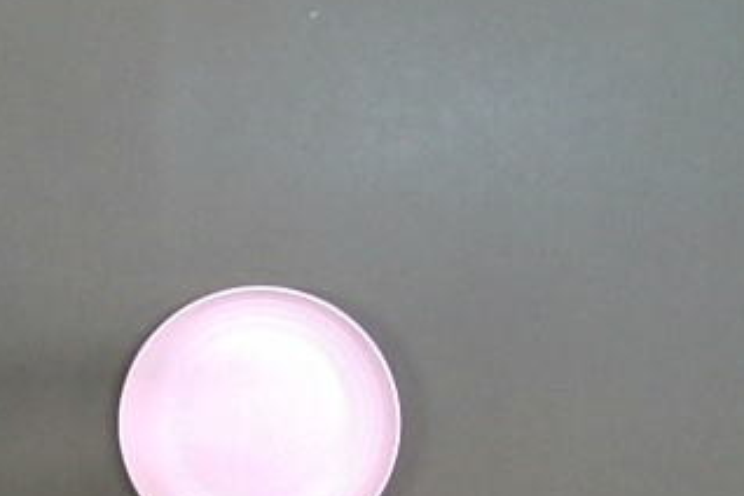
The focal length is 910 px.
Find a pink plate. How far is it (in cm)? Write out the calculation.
Location: (258, 396)
Opposite edges: (120, 423), (398, 423)
Span in the image = 398 - 120 = 278 px
Actual span ≈ 19.5 cm
Distance = focal length · actual span / span in the image = 910 · 19.5 / 278 = 63.8 cm
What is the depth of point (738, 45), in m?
0.63
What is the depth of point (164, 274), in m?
0.64
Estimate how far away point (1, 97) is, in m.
0.62
